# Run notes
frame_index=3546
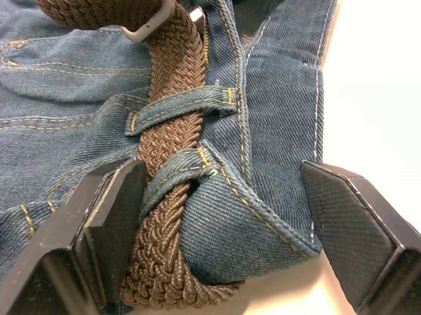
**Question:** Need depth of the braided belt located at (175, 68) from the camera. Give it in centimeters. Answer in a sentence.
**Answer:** The camera is 12.7 cm from the braided belt located at (175, 68).

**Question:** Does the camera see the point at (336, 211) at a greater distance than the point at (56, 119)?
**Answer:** no

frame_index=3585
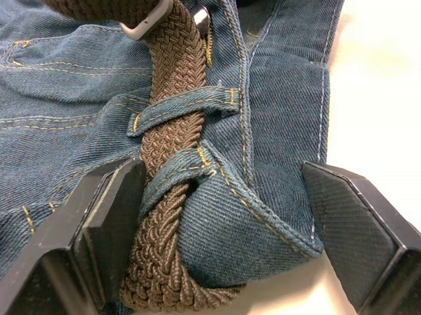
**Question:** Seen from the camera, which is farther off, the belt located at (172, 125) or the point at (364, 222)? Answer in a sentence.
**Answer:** The belt located at (172, 125) is further.

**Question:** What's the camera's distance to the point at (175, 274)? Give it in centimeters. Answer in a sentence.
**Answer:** The camera is 7.4 cm from the point at (175, 274).

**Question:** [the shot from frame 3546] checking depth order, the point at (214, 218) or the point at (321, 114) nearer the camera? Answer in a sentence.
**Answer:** The point at (214, 218) is closest.

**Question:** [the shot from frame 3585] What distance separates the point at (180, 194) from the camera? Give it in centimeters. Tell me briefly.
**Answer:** 8.6 cm, roughly.

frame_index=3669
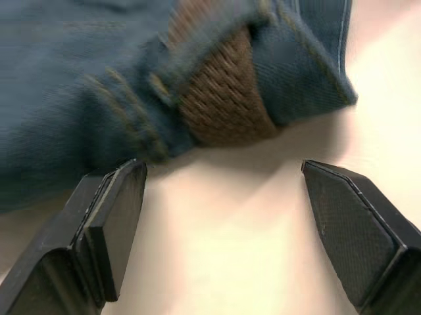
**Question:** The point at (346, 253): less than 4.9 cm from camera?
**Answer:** no

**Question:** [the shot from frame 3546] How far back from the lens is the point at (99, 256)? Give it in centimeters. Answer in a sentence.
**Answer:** I'd estimate 6.2 cm.

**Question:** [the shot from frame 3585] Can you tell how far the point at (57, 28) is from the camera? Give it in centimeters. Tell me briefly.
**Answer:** 18.1 cm, roughly.

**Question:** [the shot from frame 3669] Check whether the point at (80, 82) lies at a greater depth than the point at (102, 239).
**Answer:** yes

